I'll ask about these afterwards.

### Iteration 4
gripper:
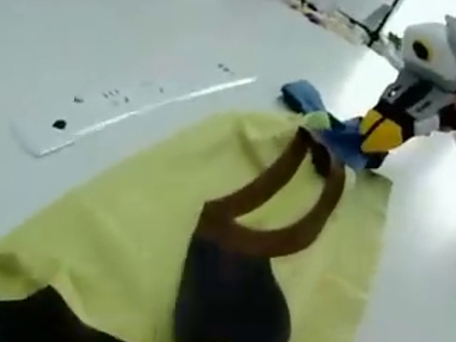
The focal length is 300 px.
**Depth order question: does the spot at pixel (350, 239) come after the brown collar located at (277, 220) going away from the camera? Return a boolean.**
true

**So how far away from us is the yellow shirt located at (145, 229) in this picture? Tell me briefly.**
Depth: 163 mm.

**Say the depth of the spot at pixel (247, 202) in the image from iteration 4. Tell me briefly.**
Approximately 206 mm.


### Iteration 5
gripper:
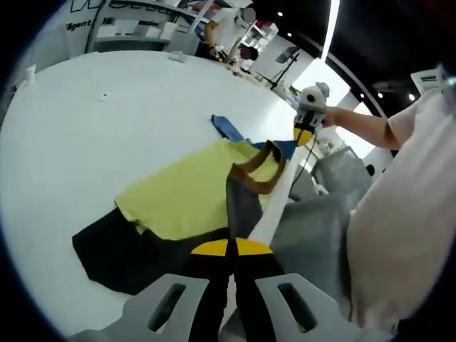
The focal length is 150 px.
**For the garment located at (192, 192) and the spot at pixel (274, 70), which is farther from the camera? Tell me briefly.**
The farther one is the spot at pixel (274, 70).

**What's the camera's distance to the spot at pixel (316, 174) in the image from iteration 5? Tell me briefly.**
About 1271 mm from the camera.


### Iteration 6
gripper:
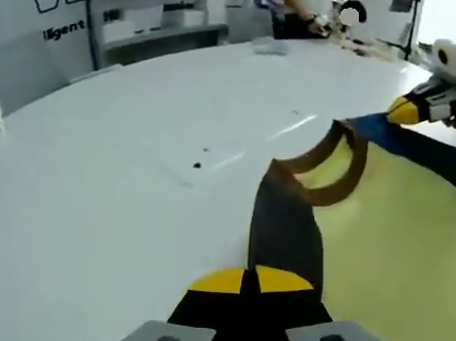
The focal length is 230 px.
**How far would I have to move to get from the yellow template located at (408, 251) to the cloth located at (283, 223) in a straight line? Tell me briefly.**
~161 mm

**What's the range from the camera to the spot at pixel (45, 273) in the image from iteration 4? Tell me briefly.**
Depth: 114 mm.

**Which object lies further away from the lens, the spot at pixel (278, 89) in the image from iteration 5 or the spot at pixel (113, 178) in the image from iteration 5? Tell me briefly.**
The spot at pixel (278, 89) in the image from iteration 5 lies farther out.

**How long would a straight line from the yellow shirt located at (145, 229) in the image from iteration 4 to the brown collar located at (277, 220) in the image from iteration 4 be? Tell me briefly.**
About 92 mm.

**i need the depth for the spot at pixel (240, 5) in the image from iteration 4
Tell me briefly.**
Close to 739 mm.

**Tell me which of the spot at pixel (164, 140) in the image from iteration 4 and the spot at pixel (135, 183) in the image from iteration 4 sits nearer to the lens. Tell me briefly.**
The spot at pixel (135, 183) in the image from iteration 4 is in front.

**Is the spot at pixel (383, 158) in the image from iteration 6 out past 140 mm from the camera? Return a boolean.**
true

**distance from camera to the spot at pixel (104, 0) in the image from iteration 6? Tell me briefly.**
It's 1513 mm away.

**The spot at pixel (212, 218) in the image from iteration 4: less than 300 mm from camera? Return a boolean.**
true

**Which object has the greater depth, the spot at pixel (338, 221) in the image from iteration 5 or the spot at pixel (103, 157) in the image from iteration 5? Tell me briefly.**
The spot at pixel (338, 221) in the image from iteration 5, by depth.

